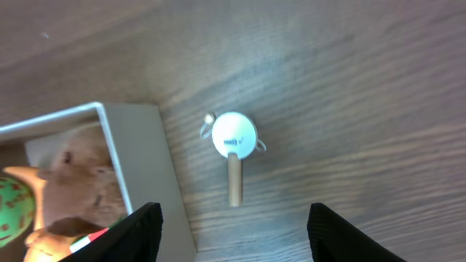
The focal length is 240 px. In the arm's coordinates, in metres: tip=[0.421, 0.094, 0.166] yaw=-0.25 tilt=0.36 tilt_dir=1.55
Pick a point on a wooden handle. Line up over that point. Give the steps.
Wooden handle: at (235, 172)
Spot straight below the gripper: (244, 151)
Error right in the image ~ -0.009 m
Error up in the image ~ -0.023 m
Image right, in the arm's axes = (cos(yaw), sin(yaw)) = (cos(-0.25), sin(-0.25)) = (0.969, -0.247)
Image up, in the arm's axes = (-sin(yaw), cos(yaw)) = (0.247, 0.969)
Move = error right * image right + error up * image up = -0.009 * (0.969, -0.247) + (-0.023) * (0.247, 0.969) = (-0.014, -0.020) m
Goal = tip + move = (0.421, 0.094) + (-0.014, -0.020) = (0.407, 0.074) m
Distance to move = sqrt((-0.014)**2 + (-0.020)**2) = 0.024 m
Already lined up (within 0.02 m)? 0.024 >= 0.02, so no
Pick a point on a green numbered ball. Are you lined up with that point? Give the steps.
Green numbered ball: at (17, 197)
Spot straight below the gripper: (244, 151)
Error right in the image ~ -0.202 m
Error up in the image ~ -0.037 m
Image right, in the arm's axes = (cos(yaw), sin(yaw)) = (cos(-0.25), sin(-0.25)) = (0.969, -0.247)
Image up, in the arm's axes = (-sin(yaw), cos(yaw)) = (0.247, 0.969)
Move = error right * image right + error up * image up = -0.202 * (0.969, -0.247) + (-0.037) * (0.247, 0.969) = (-0.205, 0.014) m
Goal = tip + move = (0.421, 0.094) + (-0.205, 0.014) = (0.216, 0.108) m
Distance to move = sqrt((-0.205)**2 + 0.014**2) = 0.205 m
Lined up (within 0.02 m)? 0.205 >= 0.02, so no
